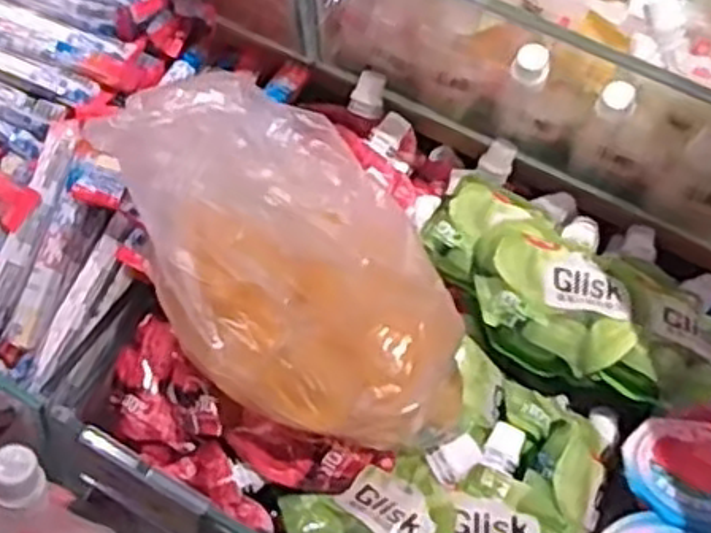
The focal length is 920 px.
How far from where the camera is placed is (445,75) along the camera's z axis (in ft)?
1.971

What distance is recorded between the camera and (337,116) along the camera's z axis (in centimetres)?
62.5

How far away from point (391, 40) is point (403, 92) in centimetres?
6.2

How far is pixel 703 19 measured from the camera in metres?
0.554

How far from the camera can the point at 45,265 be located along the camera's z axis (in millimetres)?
555

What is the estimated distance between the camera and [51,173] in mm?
573

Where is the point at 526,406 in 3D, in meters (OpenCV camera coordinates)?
(0.096, 0.083, 0.562)

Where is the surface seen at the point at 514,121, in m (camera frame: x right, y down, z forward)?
(0.099, -0.094, 0.617)

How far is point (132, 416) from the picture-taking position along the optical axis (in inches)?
21.14

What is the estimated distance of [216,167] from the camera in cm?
44.5

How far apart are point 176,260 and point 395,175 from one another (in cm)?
21.5

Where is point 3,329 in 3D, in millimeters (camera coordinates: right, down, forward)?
(-225, 40, 557)

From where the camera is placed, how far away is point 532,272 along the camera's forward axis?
561 millimetres

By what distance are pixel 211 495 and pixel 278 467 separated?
4.1 centimetres

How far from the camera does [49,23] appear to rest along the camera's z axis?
0.603m

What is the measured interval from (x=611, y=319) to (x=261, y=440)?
0.704 feet

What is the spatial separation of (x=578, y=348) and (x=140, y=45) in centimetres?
35.1
